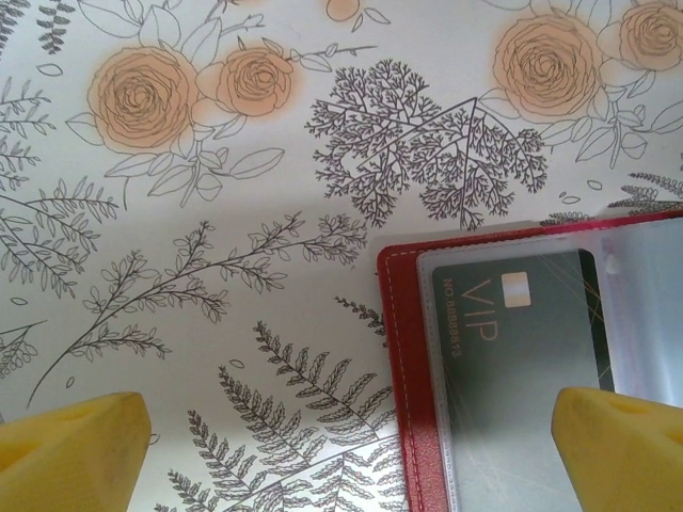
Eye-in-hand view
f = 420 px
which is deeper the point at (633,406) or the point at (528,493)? The point at (528,493) is more distant.
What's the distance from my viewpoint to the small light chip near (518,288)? Maybe 134 mm.
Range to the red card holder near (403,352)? Approximately 135 mm.
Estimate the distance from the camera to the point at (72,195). Close to 147 mm.
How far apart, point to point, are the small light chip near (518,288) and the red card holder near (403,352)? Straight line: 42 mm.
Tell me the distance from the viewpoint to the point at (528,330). Approximately 133 mm.
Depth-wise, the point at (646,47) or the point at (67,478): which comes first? Looks like the point at (67,478).
